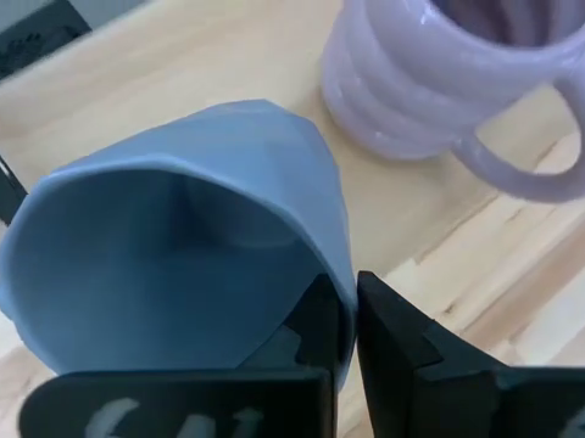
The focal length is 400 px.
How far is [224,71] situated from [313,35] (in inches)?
2.16

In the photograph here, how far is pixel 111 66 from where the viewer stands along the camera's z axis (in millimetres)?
210

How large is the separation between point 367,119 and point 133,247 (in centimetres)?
11.4

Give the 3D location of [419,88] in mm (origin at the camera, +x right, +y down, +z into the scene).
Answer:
(46, -47, 140)

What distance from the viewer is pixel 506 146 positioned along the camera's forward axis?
231 mm

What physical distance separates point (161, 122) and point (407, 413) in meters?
0.190

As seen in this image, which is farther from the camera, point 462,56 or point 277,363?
point 462,56

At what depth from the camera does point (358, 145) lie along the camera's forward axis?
0.722 ft

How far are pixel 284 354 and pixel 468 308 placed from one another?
0.355 m

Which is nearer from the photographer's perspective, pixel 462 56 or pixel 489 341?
pixel 462 56

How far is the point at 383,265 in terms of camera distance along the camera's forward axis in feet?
0.702

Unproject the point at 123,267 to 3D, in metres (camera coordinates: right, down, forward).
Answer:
(-0.059, 0.017, 0.140)

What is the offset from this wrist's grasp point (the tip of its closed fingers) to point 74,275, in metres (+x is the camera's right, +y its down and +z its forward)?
(-0.079, -0.003, 0.011)

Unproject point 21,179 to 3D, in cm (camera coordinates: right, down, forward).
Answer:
(-13.4, -2.0, 20.0)

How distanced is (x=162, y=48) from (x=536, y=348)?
408mm

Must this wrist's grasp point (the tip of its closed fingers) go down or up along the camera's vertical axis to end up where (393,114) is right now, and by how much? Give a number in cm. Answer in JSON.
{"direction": "up", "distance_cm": 6.4}

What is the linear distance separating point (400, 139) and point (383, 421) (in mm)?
136

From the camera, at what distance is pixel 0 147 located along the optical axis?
7.87 inches

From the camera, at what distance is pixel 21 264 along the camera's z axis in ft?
0.325

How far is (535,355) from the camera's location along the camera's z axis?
37.0 cm

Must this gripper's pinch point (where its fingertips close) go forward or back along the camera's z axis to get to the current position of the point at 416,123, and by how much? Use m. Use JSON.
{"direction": "forward", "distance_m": 0.056}

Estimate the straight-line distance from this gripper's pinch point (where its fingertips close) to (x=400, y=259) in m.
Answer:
0.116

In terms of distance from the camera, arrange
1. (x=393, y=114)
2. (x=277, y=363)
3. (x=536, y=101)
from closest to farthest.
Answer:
(x=277, y=363) < (x=393, y=114) < (x=536, y=101)

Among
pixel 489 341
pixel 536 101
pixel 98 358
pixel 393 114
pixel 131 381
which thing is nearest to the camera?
pixel 131 381

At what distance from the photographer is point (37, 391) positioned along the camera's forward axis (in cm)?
3.7

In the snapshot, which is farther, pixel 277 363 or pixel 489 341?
pixel 489 341

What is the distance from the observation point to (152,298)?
145 millimetres
